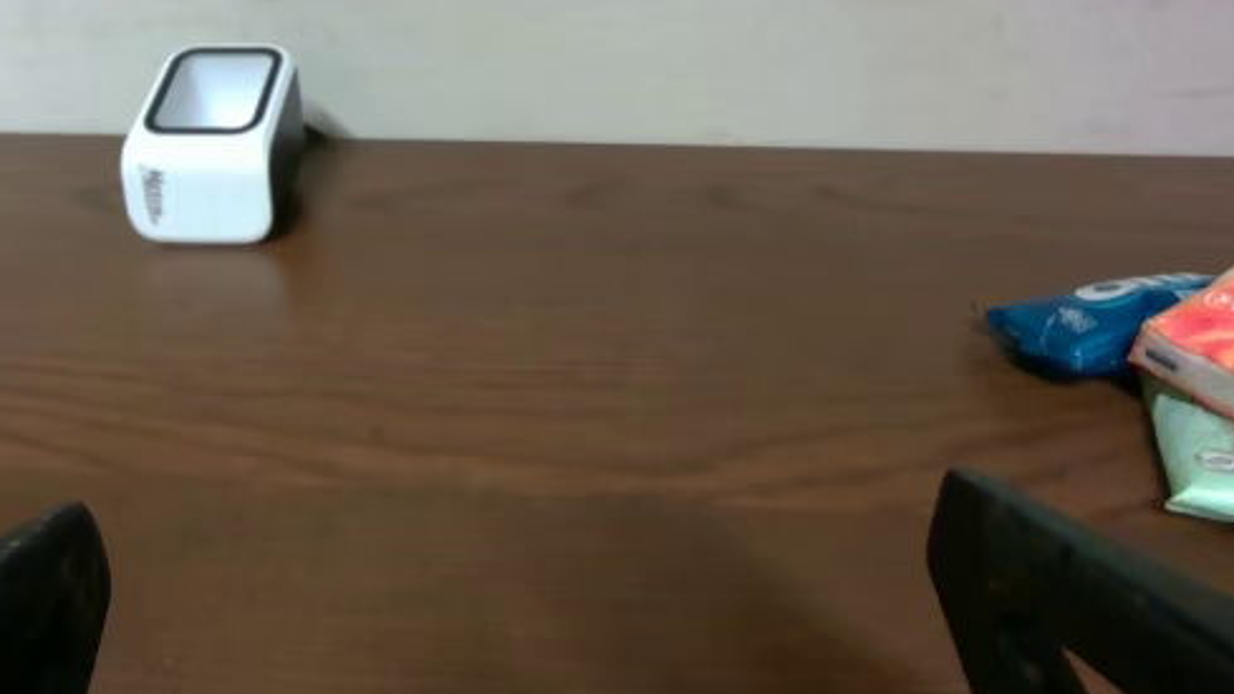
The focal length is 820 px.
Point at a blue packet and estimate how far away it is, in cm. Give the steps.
Location: (1068, 331)
Edge pixels: (1096, 283), (1116, 372)
Size in the image = √((1116 − 1096)² + (372 − 283)²) = 91 px
Actual size ≈ 4.2 cm
Distance = focal length × actual size ÷ size in the image = 820 × 4.2 ÷ 91 = 37.8 cm
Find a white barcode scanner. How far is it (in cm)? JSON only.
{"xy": [215, 137], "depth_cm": 46.1}
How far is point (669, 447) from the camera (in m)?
0.340
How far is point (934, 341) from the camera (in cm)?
40.0
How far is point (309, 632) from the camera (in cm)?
26.8
